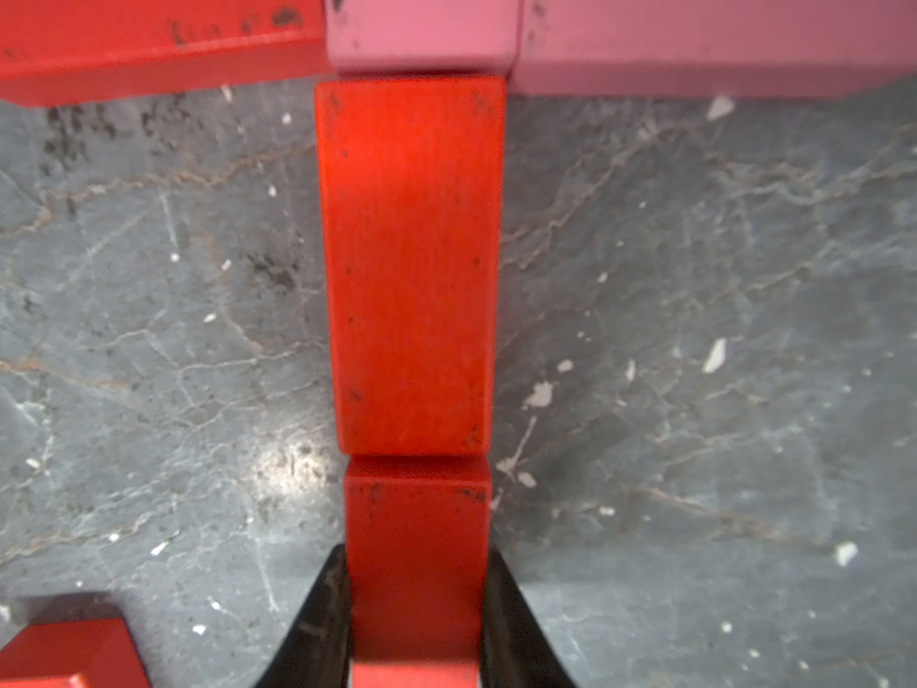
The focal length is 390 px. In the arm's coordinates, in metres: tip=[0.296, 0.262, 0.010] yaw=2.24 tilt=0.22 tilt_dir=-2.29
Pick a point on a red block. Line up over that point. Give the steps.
Red block: pixel (417, 523)
Going straight down, the gripper lands at: (421, 564)
Error right in the image ≈ -0.001 m
Error up in the image ≈ 0.020 m
Image right, in the arm's axes = (cos(yaw), sin(yaw)) = (cos(2.24), sin(2.24)) = (-0.620, 0.784)
Image up, in the arm's axes = (-sin(yaw), cos(yaw)) = (-0.784, -0.620)
Move = error right · image right + error up · image up = -0.001 · (-0.620, 0.784) + 0.020 · (-0.784, -0.620) = (-0.015, -0.013) m
Target = tip + move = (0.296, 0.262) + (-0.015, -0.013) = (0.281, 0.249) m
Distance to move = √((-0.015)² + (-0.013)²) = 0.01985 m
Lined up to begin with (within 0.02 m)? 0.01985 < 0.02, so yes
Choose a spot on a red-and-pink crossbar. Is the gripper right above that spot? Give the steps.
Red-and-pink crossbar: pixel (426, 30)
Going straight down, the gripper lands at: (421, 564)
Error right in the image ≈ 0.000 m
Error up in the image ≈ 0.101 m
Image right, in the arm's axes = (cos(yaw), sin(yaw)) = (cos(2.24), sin(2.24)) = (-0.620, 0.784)
Image up, in the arm's axes = (-sin(yaw), cos(yaw)) = (-0.784, -0.620)
Move = error right · image right + error up · image up = 0.000 · (-0.620, 0.784) + 0.101 · (-0.784, -0.620) = (-0.079, -0.063) m
Target = tip + move = (0.296, 0.262) + (-0.079, -0.063) = (0.217, 0.199) m
Distance to move = √((-0.079)² + (-0.063)²) = 0.101 m
Lined up (within 0.02 m)? 0.101 ≥ 0.02, so no
